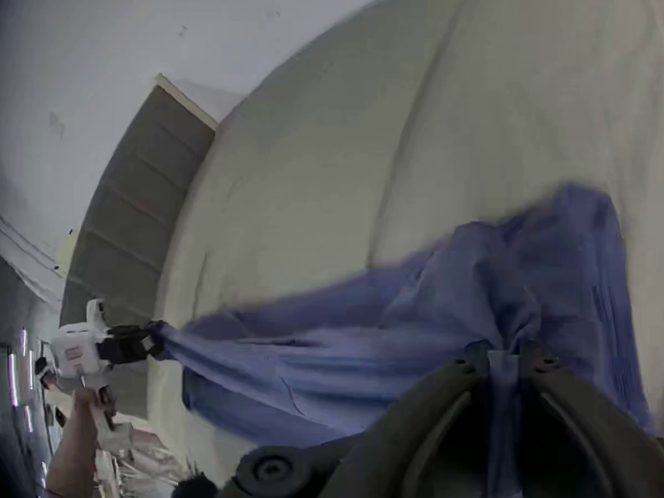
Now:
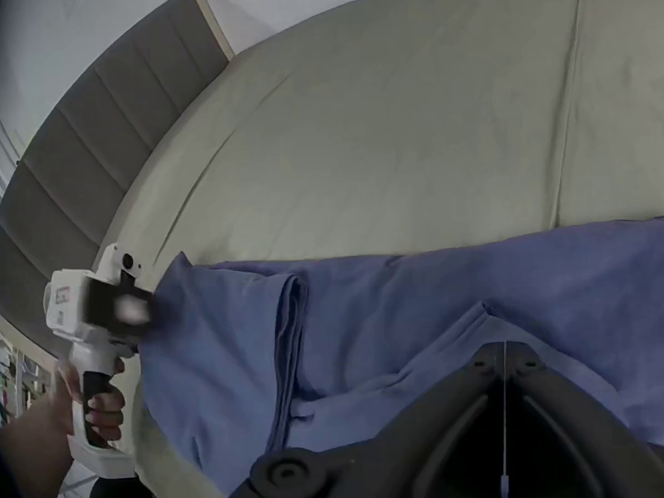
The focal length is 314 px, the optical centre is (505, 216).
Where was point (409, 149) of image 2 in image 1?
[318, 212]
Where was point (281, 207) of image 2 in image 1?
[259, 267]
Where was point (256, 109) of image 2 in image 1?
[237, 185]
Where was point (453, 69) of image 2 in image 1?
[348, 128]
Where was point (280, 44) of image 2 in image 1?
[249, 109]
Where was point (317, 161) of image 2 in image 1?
[274, 229]
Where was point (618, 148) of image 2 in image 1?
[440, 181]
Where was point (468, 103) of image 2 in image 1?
[352, 161]
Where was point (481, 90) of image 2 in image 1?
[361, 146]
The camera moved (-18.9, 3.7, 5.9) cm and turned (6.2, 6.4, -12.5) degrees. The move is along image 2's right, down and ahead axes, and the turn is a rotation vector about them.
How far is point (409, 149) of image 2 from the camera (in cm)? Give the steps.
Match in image 1: (318, 212)
Lens distortion: too large to triangulate
Depth ≈ 27.3 cm
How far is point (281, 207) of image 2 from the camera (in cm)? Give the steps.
Match in image 1: (259, 267)
Lens distortion: too large to triangulate
Depth ≈ 25.3 cm
